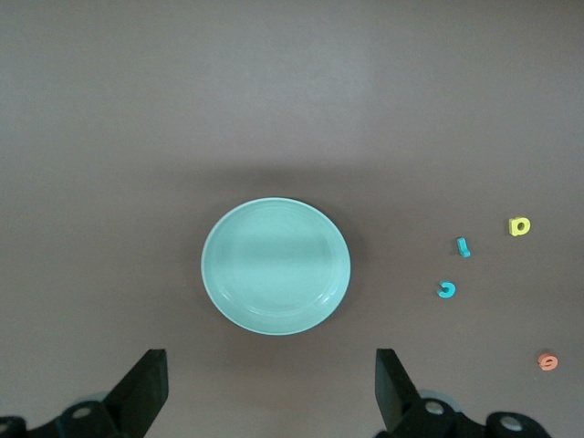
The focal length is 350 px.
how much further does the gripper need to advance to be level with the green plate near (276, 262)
That'd be 0.322 metres.
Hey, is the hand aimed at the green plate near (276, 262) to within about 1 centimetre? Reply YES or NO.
NO
